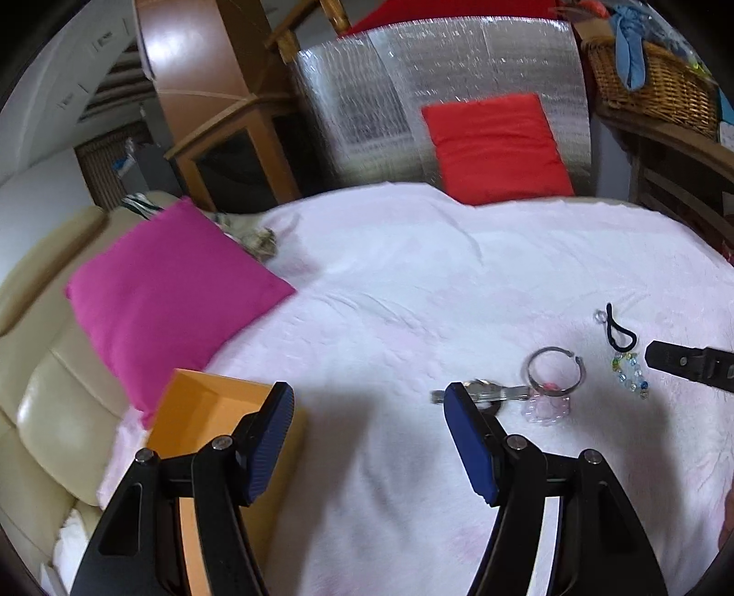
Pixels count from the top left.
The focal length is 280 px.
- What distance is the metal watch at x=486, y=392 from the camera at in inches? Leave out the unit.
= 10.1
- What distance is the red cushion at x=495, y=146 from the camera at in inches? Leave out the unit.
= 25.4
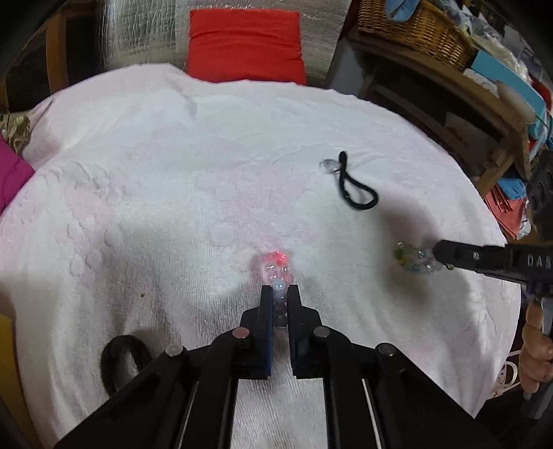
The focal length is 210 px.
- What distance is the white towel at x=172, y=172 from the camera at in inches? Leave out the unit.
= 7.2
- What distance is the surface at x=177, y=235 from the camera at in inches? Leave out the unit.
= 5.9
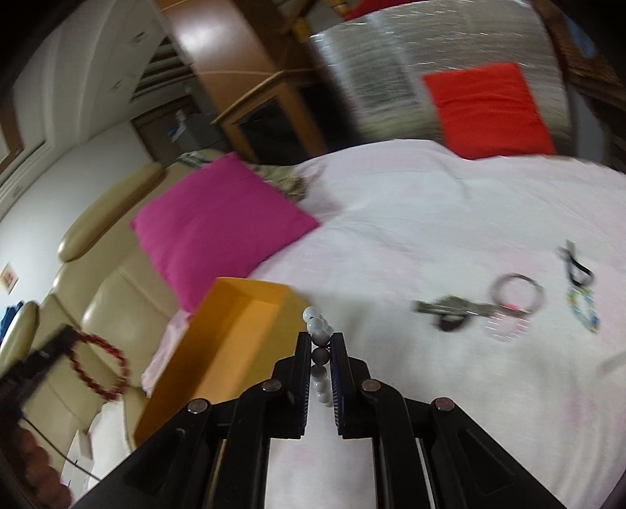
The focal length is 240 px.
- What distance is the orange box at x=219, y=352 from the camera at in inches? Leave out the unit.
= 14.6
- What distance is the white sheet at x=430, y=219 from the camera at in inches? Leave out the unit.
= 15.0
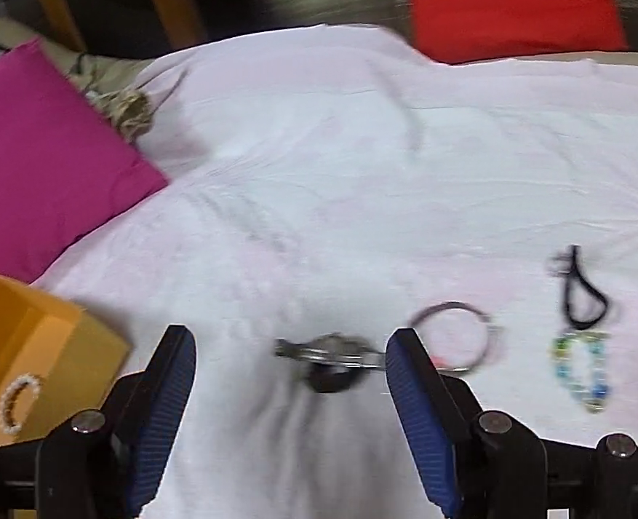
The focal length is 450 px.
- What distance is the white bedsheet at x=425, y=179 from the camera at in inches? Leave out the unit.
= 17.0
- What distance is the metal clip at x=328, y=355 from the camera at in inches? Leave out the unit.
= 12.8
